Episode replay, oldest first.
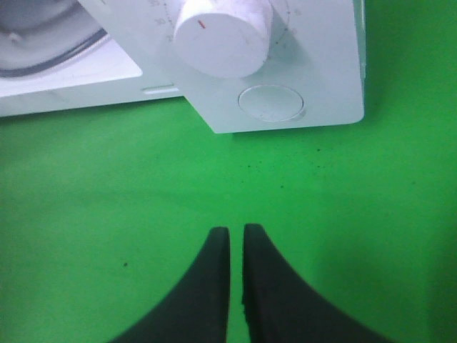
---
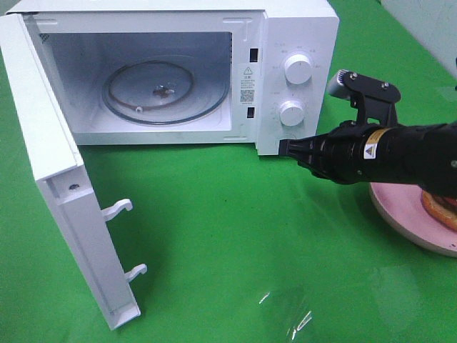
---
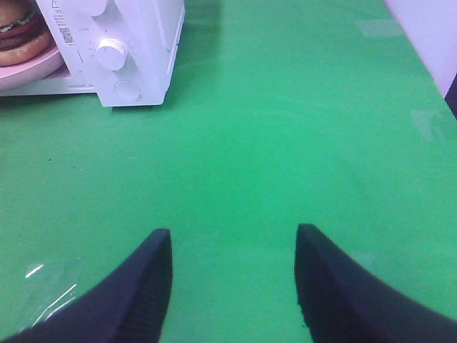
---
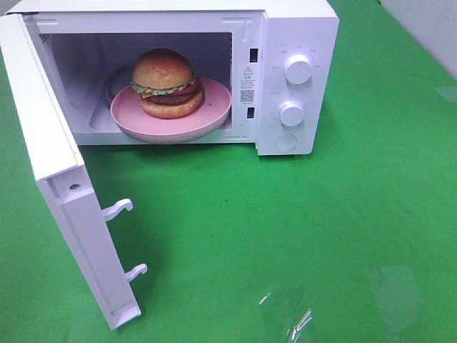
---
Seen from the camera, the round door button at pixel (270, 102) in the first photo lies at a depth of 18 centimeters.
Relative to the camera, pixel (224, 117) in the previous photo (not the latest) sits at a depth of 54 centimeters.
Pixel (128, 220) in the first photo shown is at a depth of 26 centimeters.
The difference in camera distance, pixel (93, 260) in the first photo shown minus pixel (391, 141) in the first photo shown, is 4 centimeters.
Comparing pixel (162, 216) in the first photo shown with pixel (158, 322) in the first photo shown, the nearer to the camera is pixel (158, 322) in the first photo shown.
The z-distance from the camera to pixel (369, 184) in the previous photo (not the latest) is 45 centimeters.
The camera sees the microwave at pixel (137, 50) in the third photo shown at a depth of 45 centimeters.
